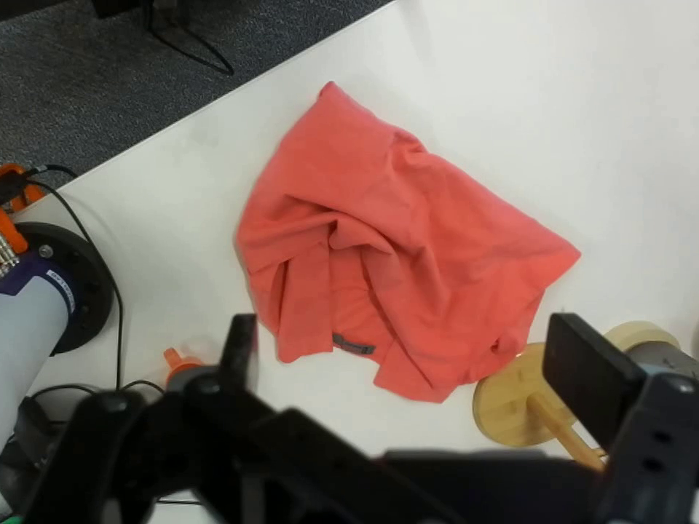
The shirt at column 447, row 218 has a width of 26.9 cm.
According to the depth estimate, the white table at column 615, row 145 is 62.7 cm from the camera.
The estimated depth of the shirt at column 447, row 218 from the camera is 61.3 cm.
